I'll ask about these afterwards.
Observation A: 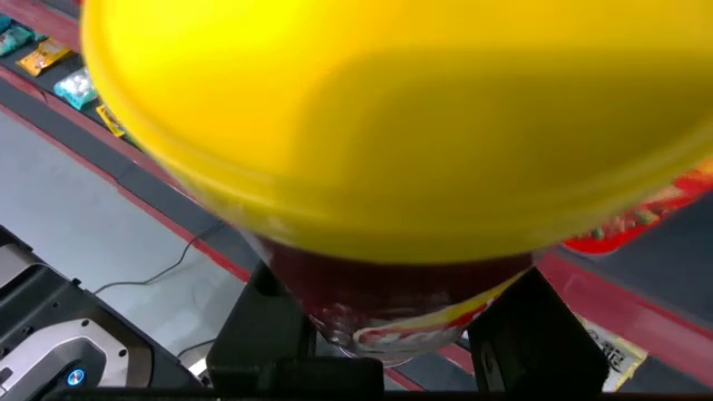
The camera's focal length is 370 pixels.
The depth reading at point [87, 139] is 4.8 ft.
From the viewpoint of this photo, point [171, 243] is 4.3 ft away.
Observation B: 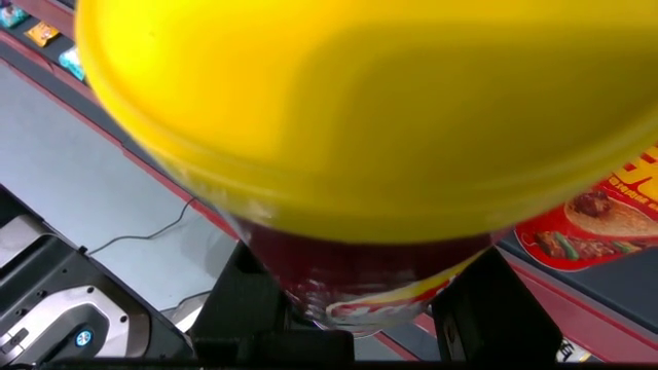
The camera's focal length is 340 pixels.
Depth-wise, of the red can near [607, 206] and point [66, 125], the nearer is the red can near [607, 206].
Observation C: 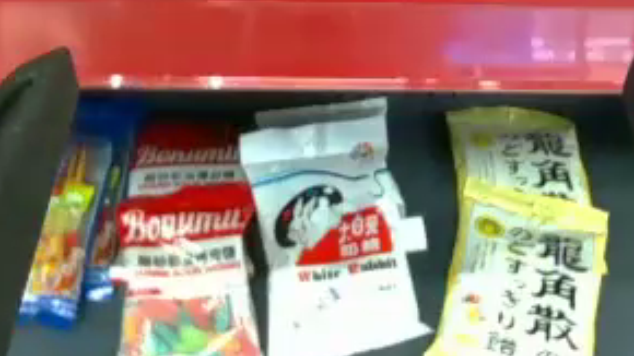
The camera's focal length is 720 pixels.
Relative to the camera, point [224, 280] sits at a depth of 2.1 ft.
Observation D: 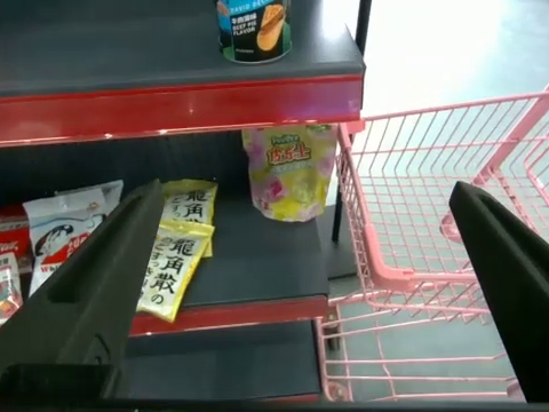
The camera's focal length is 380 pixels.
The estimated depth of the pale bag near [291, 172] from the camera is 2.3 ft.
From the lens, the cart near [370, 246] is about 1.5 ft away.
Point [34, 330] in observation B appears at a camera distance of 1.2 ft.
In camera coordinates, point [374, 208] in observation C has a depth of 2.2 ft.
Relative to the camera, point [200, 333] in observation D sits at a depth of 3.3 ft.
